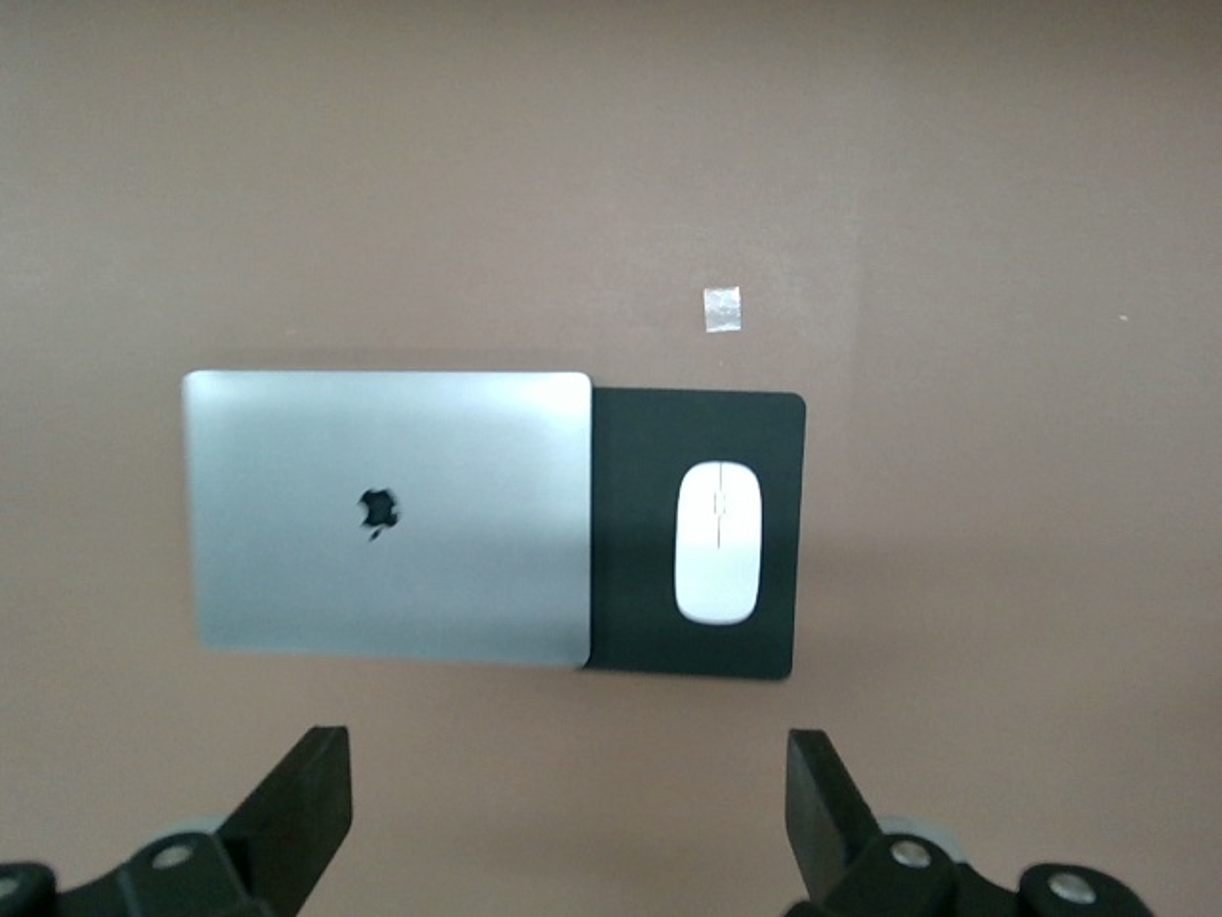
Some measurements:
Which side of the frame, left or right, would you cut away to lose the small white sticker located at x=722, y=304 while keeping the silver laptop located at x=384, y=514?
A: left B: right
B: right
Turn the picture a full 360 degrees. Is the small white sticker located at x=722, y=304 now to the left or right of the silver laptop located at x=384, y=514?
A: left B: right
B: right
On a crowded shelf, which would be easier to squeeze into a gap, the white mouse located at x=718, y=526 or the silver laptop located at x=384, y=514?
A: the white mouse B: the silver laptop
A: the white mouse
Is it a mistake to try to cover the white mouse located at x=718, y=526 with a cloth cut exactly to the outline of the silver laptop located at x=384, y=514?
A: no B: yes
A: no
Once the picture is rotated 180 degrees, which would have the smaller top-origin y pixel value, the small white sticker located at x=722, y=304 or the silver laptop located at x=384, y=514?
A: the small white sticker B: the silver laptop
B: the silver laptop
